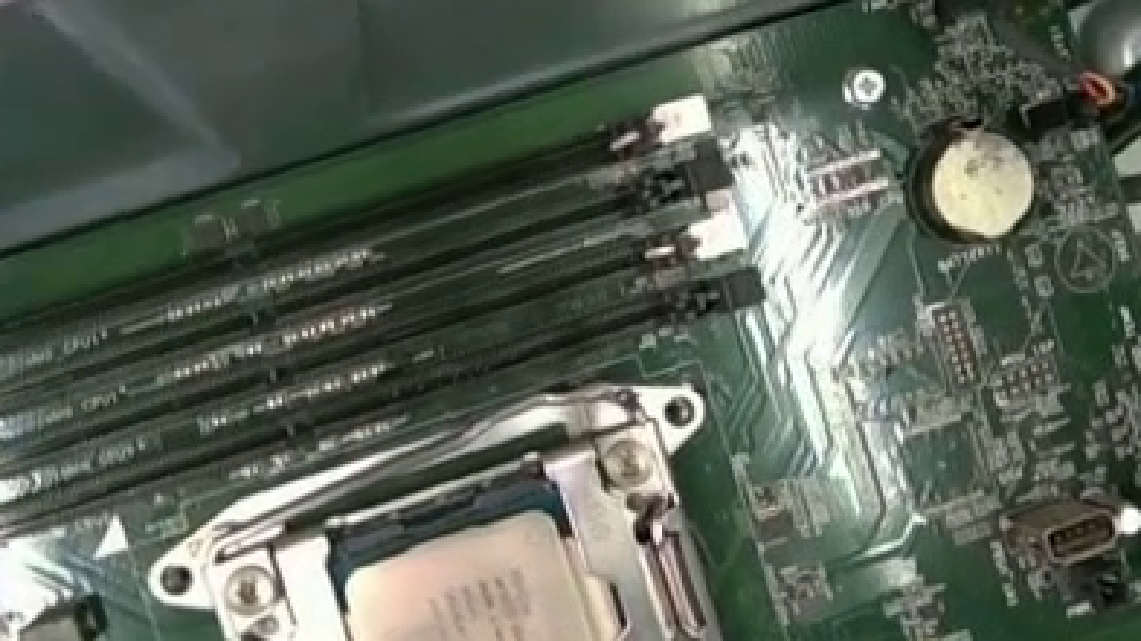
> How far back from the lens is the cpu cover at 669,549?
20.4 cm
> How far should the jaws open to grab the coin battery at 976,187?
2.3 cm
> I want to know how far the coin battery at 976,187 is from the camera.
21.1 cm
